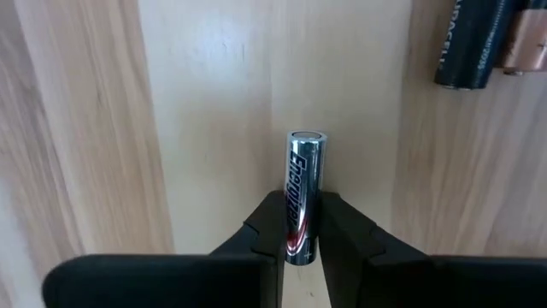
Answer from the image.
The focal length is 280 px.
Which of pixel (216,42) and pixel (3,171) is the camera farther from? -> pixel (3,171)
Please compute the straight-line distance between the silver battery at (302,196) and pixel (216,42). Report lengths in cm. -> ~5.2cm
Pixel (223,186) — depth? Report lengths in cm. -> ~9.4cm
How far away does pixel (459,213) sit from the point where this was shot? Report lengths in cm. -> ~8.8cm
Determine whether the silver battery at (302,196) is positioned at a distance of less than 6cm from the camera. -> no
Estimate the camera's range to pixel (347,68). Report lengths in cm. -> ~7.6cm
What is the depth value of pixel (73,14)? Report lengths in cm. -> ~7.9cm
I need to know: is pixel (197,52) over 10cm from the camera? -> no
